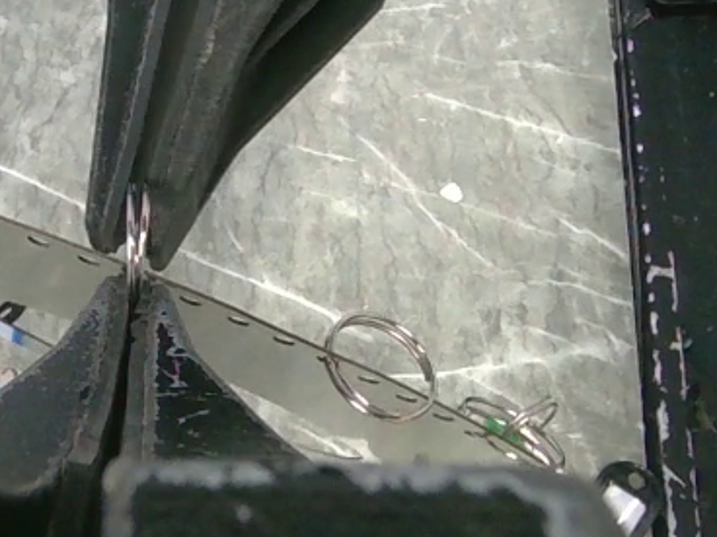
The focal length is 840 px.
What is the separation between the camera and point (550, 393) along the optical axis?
1.187ft

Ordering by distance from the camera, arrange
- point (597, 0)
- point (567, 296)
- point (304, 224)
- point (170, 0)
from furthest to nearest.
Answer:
point (597, 0) > point (304, 224) > point (567, 296) > point (170, 0)

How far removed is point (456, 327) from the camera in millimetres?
378

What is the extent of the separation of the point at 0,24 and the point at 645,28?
37.2 cm

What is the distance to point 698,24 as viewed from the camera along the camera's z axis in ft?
1.407

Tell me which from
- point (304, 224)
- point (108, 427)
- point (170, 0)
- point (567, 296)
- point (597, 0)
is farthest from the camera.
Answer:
point (597, 0)

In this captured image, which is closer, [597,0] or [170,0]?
[170,0]

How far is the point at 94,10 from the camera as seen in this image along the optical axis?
0.494 metres

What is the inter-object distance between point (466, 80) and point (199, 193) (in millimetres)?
315

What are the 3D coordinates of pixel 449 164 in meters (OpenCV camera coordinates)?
(0.041, -0.050, 0.415)

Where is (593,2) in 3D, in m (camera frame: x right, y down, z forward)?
(0.115, -0.134, 0.447)

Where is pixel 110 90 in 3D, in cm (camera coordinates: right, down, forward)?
(-4.0, -2.9, 13.0)

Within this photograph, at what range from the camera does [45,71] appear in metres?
0.476

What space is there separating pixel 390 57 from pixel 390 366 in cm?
17.0

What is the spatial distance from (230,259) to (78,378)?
313 mm

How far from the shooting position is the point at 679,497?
341mm

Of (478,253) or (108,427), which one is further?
(478,253)

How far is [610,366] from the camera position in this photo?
0.365 metres

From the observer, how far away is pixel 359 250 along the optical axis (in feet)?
1.310

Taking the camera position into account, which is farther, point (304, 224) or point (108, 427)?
point (304, 224)

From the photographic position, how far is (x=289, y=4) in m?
0.139

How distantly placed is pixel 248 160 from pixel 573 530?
0.403 m

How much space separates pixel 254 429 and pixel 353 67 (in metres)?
0.383
